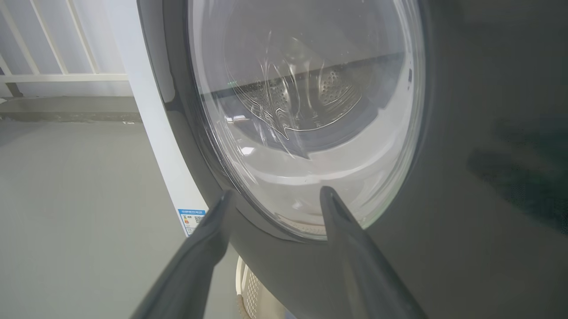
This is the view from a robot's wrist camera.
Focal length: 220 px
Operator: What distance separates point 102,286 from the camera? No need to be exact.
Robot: 0.50 metres
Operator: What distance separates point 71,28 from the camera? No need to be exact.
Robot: 1.05 metres
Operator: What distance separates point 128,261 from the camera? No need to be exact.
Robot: 0.55 metres
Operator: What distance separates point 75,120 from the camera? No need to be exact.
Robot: 1.24 metres
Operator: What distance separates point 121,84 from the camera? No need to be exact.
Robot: 1.28 metres
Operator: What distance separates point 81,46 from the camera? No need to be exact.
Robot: 1.11 metres
